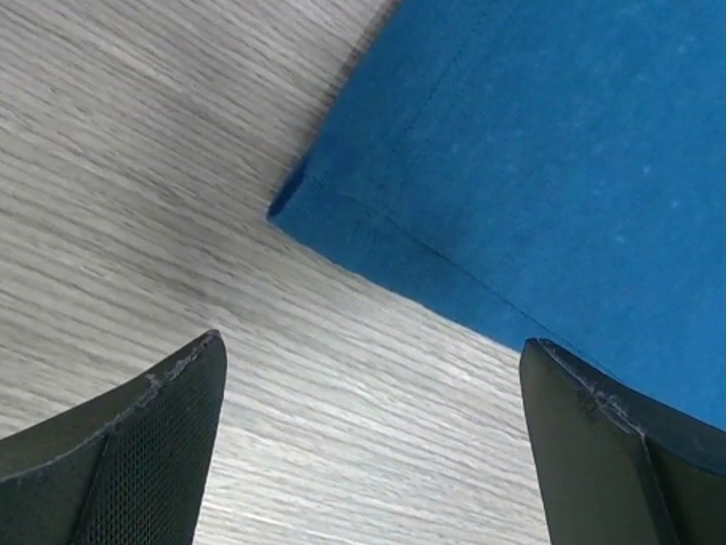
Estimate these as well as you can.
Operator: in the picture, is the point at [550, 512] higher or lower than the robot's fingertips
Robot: Lower
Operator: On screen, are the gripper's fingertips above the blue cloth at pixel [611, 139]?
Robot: No
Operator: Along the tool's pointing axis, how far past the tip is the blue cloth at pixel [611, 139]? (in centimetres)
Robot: Approx. 6.1 cm
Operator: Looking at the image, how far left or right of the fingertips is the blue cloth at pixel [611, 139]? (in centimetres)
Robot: Right: 6.6 cm
